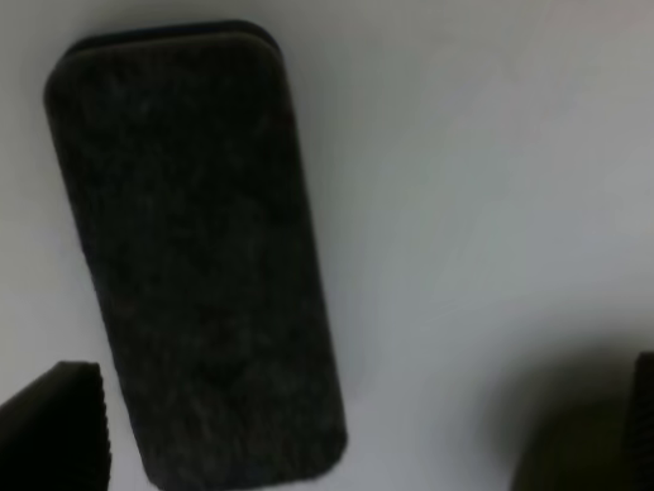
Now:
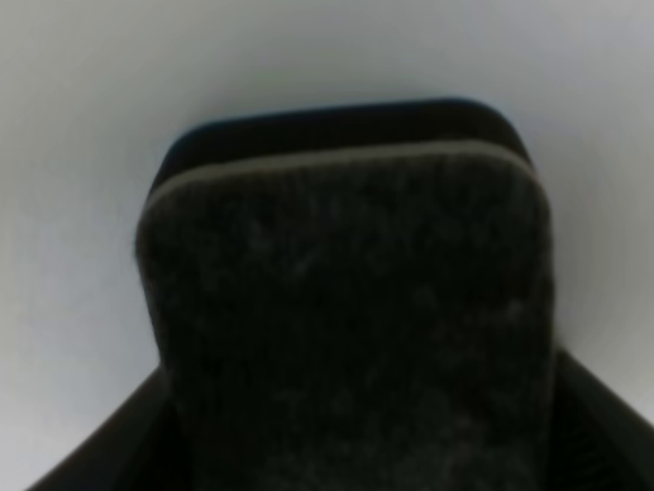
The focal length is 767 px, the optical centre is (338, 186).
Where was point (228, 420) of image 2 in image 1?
[133, 197]
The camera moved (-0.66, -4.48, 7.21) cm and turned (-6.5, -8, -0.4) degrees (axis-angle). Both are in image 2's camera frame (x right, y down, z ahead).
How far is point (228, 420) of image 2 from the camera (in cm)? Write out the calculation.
In image 1: (133, 197)
Lens distortion: small
With the camera's turn undone = (133, 197) rotated by (6.5, 8, 0.4) degrees = (244, 109)
Shift in y = 109 - 420 = -311 px
Pixels from centre = 109 - 186 = -77 px
Depth = (focal length * move down - pixels from centre * move ahead) / shift = (767 * (-4.48) - (-77) * 7.21) / (-311) = (-3436.16 - (-555.17)) / (-311) = -2880.99 / (-311) = 9.3 cm
